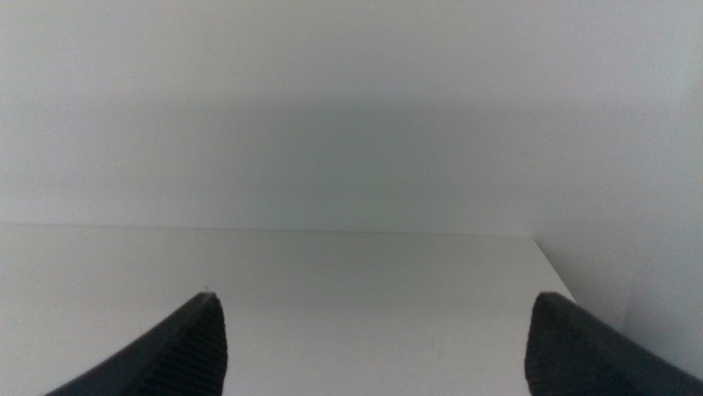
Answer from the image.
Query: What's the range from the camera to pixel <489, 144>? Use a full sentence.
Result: Pixel <489, 144> sits 632 mm from the camera.
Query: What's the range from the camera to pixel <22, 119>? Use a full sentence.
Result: Pixel <22, 119> sits 640 mm from the camera.
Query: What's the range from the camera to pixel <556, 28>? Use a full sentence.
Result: Pixel <556, 28> sits 577 mm from the camera.
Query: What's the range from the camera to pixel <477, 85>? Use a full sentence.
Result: Pixel <477, 85> sits 605 mm from the camera.
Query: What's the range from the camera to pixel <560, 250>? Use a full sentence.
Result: Pixel <560, 250> sits 684 mm from the camera.
